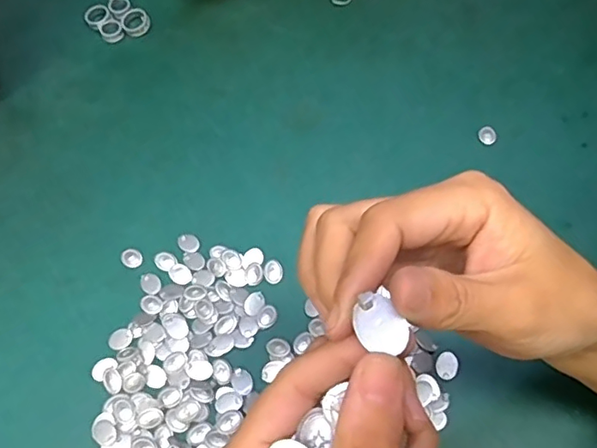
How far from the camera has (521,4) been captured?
1.870 ft

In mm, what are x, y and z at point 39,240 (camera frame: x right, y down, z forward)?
(-214, 14, 468)

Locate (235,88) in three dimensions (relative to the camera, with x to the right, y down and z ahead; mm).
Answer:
(-60, -130, 541)

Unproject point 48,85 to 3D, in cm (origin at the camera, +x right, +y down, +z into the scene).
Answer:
(-23.9, -13.2, 54.0)

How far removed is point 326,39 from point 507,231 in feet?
1.384

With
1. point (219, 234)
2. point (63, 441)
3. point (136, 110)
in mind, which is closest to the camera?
point (63, 441)

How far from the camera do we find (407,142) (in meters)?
0.505

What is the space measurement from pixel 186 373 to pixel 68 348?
95 mm

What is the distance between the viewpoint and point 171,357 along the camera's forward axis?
16.53 inches

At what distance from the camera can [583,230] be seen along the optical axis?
0.459m

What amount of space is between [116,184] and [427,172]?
10.67 inches

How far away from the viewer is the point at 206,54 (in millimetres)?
560

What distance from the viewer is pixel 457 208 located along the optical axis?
184 millimetres

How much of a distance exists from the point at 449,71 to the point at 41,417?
1.478 ft

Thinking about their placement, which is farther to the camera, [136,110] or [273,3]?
[273,3]

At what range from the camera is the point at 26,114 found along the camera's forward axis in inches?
20.66

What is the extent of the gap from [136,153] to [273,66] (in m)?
0.159

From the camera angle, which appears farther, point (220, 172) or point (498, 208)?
point (220, 172)

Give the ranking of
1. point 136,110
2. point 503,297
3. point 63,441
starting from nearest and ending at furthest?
point 503,297
point 63,441
point 136,110

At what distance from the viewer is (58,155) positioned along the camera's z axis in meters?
0.502

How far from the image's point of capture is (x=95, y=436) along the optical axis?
0.399 meters

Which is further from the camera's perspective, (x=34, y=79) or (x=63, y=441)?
(x=34, y=79)

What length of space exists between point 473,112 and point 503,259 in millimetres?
356
